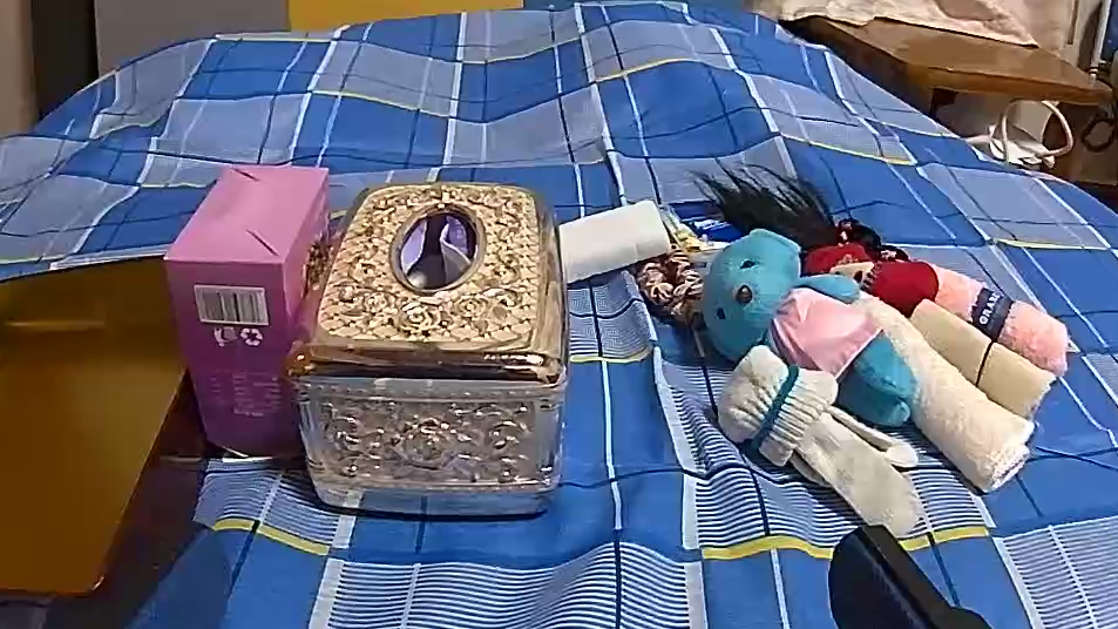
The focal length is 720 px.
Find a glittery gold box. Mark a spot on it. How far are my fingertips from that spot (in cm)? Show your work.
Where the fingertips would meet: at (533, 512), depth ≈ 12.9 cm
Glittery gold box: at (432, 364), depth ≈ 28.9 cm
Ahead = object depth − fingertip depth = 28.9 − 12.9 = 16.0 cm
Right of the fingertips ≈ -3.9 cm
Down from the fingertips ≈ -1.6 cm
Total distance = √(ahead² + right² + down²) = √(16.0² + (-3.9)² + (-1.6)²) = 16.5 cm
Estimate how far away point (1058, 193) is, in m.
0.652
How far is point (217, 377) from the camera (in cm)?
33.3
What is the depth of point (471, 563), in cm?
31.6
